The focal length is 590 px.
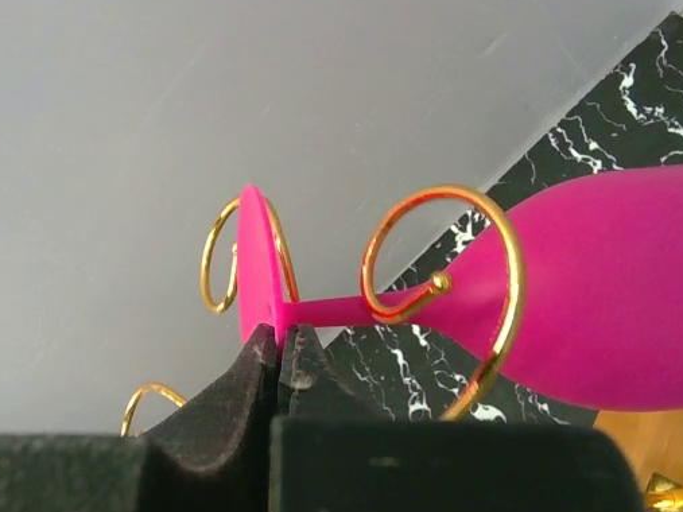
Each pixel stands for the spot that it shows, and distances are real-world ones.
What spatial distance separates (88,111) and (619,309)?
36.5cm

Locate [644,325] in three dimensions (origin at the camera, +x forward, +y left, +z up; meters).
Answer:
(0.161, -0.082, -0.019)

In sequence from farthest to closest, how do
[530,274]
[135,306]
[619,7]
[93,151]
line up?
[135,306] > [619,7] > [93,151] > [530,274]

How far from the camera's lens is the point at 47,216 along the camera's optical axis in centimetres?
45.3

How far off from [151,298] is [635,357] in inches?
18.82

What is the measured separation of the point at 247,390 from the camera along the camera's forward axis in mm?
96

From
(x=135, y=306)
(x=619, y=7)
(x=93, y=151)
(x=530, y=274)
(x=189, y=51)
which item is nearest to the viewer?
(x=530, y=274)

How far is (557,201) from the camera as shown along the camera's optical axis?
6.99 inches

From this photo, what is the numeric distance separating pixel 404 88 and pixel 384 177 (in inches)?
3.51

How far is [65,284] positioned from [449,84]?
0.374 m

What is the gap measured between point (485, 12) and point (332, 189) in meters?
0.186

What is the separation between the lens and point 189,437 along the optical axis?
0.247 ft

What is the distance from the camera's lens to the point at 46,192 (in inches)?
17.17

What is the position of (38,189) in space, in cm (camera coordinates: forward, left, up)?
(43.3, 23.1, 5.1)

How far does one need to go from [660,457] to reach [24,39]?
0.488 meters

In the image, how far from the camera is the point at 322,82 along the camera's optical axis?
43.8cm

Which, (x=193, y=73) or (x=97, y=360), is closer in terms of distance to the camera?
(x=193, y=73)

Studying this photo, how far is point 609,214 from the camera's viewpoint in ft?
0.552

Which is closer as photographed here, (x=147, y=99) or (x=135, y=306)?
(x=147, y=99)

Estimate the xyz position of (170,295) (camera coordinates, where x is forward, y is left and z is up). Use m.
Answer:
(0.566, 0.169, -0.039)

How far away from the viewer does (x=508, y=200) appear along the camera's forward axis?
1.802ft

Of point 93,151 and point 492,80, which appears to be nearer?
point 93,151

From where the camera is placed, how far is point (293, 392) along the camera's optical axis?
95mm
